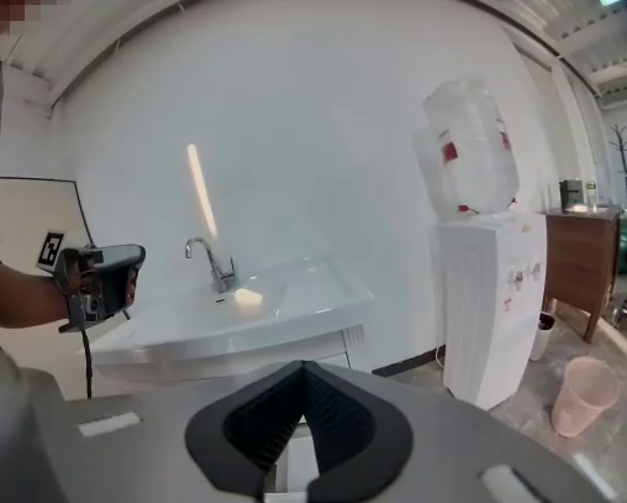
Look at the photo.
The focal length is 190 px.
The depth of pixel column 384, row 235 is 86.4 cm.
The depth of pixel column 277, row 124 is 78.9 cm.
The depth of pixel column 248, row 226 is 83.1 cm.
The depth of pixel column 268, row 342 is 34.5 cm.
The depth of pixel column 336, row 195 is 83.7 cm.
